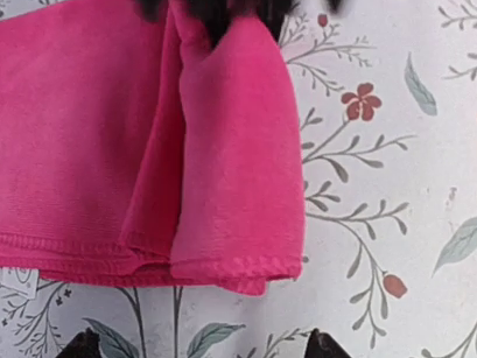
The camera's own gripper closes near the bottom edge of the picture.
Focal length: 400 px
How far is the towel at x=124, y=146 displaced vertically from the end effector's aim, in the end effector frame? (in inches) Just the number. Count up as positive.
Answer:
0.5
Determine the left-right offset of the towel at x=124, y=146 from the fingertips. (in inches) Just the number. Count right as positive.
Answer:
-1.4
Depth of the towel at x=124, y=146 from the viewer? (in inches) Just the number.
Answer:
7.1
